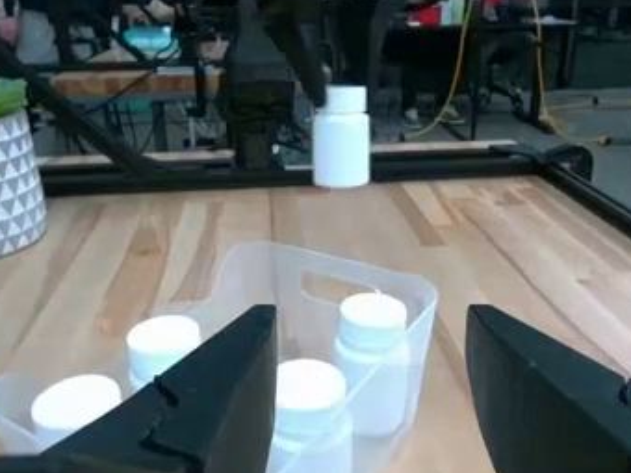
Operator: aim check on the bottle at pixel column 312, row 423, tolerance 4 centimetres
Reply YES or NO.
Robot: NO
Operator: Looking at this photo, what's the depth of the bottle at pixel column 312, row 423? I need it in centimetres. Roughly is fine.
Robot: 25 centimetres
Operator: depth from camera for the round white cap at pixel column 373, row 314
I need it in centimetres. Roughly is fine.
Robot: 32 centimetres
